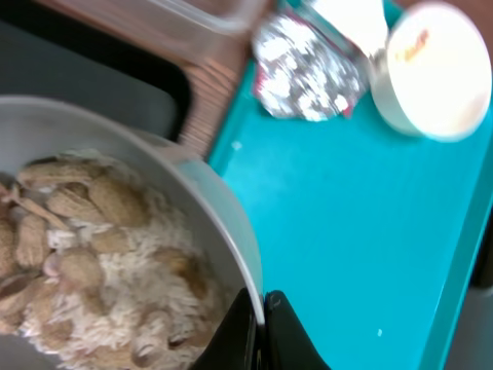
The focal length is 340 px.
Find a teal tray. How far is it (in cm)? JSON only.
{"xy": [367, 199], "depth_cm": 32.8}
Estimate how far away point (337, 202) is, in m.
0.32
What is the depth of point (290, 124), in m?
0.30
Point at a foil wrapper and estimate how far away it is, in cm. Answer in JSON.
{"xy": [312, 82], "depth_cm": 27.7}
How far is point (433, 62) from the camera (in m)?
0.33
